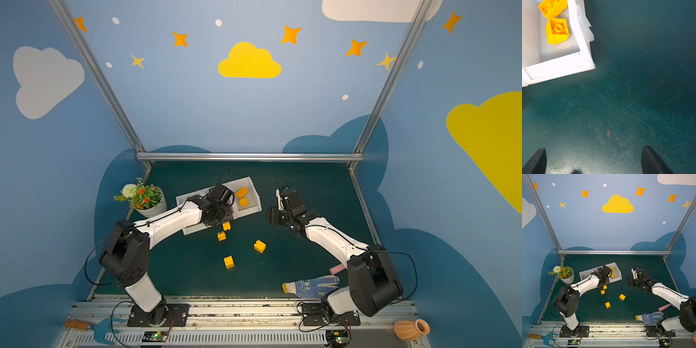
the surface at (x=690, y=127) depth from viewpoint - 19.2 centimetres
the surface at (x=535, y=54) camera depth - 23.7 centimetres
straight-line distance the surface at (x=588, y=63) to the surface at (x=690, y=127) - 14.6 centimetres
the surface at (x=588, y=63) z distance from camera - 19.4 centimetres
